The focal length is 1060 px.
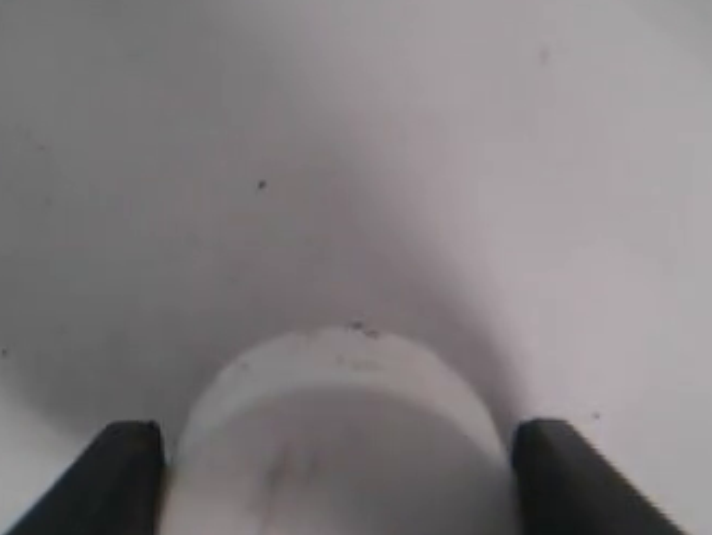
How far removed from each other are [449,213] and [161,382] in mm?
45

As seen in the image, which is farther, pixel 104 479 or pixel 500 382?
pixel 500 382

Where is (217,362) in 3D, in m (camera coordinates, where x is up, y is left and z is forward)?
(-0.013, 0.018, 0.143)

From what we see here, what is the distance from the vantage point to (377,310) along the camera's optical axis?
0.454ft

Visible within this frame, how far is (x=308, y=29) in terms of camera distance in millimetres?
135

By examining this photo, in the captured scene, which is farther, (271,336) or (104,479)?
(271,336)

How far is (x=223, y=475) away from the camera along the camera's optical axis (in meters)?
0.106

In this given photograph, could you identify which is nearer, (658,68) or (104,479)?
(104,479)

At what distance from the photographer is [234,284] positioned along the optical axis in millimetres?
141

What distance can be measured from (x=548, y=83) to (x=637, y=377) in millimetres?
38

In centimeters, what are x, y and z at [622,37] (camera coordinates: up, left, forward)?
(2.8, -3.2, 13.0)

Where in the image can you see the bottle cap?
(338,533)

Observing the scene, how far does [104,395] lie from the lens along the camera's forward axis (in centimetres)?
14.5

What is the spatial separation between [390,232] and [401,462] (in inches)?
1.53

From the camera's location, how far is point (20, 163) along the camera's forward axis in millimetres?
143

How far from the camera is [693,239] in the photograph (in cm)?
13.2

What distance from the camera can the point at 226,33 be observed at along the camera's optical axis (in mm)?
137

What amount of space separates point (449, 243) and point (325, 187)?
17mm
